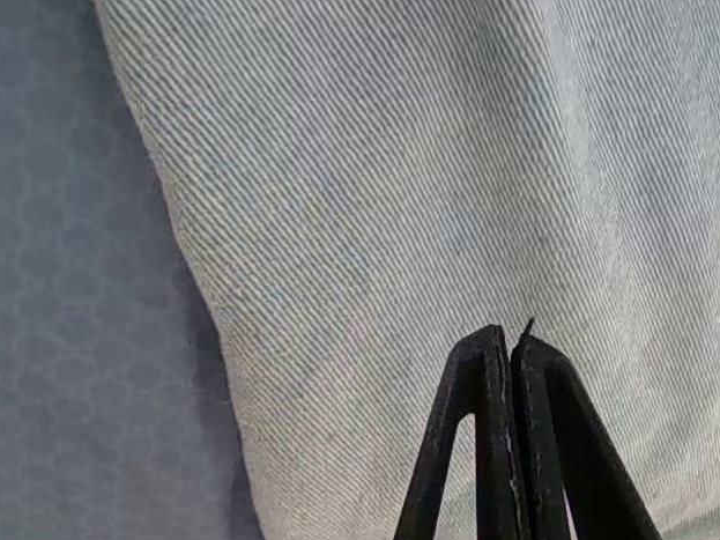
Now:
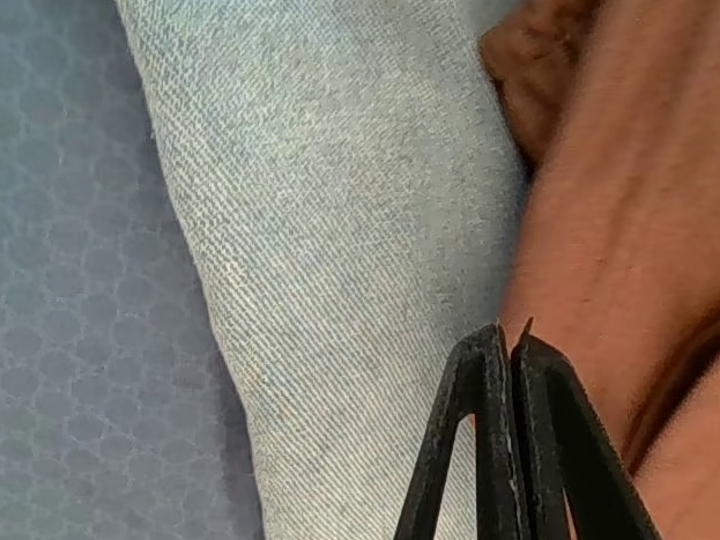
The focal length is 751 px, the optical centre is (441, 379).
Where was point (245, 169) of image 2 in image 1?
[205, 43]
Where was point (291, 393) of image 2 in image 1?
[269, 311]
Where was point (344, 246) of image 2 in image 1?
[326, 142]
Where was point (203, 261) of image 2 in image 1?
[162, 157]
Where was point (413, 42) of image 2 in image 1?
out of view
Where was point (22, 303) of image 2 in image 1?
out of view
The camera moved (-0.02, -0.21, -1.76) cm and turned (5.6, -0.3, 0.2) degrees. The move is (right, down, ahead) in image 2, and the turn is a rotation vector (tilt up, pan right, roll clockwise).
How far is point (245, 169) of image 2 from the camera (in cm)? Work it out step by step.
Same point in image 1: (205, 43)
Lens distortion: small
Corrected for the turn = (205, 43) rotated by (-5.6, 0.3, -0.2) degrees = (217, 129)
Disparity in y = 129 - 169 = -40 px
Pixels from centre = 129 - 379 = -250 px
Depth = (focal length · move down - pixels from centre · move ahead) / disparity = (751 · (-0.21) - (-250) · (-1.76)) / (-40) = (-157.71 - 440) / (-40) = -597.71 / (-40) = 14.9 cm
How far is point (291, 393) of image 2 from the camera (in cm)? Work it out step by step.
Same point in image 1: (269, 311)
Lens distortion: small
Corrected for the turn = (269, 311) rotated by (-5.6, 0.3, -0.2) degrees = (274, 385)
Disparity in x = 274 - 291 = -17 px
Pixels from centre = 274 - 441 = -167 px
Depth = (focal length · move right - pixels from centre · move ahead) / disparity = (751 · (-0.02) - (-167) · (-1.76)) / (-17) = (-15.02 - 293.92) / (-17) = -308.94 / (-17) = 18.2 cm
